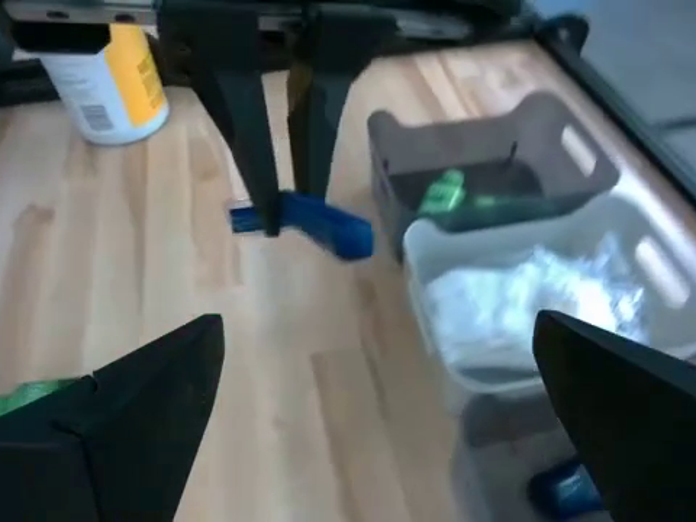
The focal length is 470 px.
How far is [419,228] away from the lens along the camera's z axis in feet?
1.184

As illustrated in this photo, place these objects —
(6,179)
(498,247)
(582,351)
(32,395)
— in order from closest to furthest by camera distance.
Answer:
(582,351) < (32,395) < (498,247) < (6,179)

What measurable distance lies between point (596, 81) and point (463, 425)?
48.8cm

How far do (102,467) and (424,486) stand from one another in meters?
0.300

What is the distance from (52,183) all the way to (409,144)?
14.80 inches

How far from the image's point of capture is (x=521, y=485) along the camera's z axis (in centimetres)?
32.0

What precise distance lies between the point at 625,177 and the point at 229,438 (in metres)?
0.472

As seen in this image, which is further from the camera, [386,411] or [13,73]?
[13,73]

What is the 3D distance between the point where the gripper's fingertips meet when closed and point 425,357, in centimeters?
28.0

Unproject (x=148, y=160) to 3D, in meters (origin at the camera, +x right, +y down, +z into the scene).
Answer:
(-0.219, -0.111, 0.517)

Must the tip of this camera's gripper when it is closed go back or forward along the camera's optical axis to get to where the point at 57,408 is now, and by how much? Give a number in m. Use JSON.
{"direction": "back", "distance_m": 0.046}

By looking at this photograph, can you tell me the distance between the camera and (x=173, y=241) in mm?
449

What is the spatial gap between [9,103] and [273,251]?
0.414 metres

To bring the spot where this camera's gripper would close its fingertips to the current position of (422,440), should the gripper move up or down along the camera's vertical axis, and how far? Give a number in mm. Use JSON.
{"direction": "down", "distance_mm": 111}

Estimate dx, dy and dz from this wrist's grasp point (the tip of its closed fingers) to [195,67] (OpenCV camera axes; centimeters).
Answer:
(-6.1, -8.3, 4.7)

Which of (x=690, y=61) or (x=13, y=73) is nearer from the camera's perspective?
(x=13, y=73)

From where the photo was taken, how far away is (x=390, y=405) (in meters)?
0.355

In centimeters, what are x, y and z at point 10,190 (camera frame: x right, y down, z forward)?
(-35.1, -7.3, 48.7)

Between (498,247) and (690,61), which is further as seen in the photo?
(690,61)

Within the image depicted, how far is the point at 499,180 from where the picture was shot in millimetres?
496

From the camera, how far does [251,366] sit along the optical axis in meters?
0.373

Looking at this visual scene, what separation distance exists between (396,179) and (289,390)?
0.248m

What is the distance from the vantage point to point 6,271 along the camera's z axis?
0.425 metres

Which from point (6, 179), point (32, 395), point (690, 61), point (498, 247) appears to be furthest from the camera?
point (690, 61)

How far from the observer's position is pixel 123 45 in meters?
0.467

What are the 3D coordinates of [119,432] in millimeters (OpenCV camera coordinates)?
(-32, 24, 66)

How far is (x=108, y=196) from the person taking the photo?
1.588 ft
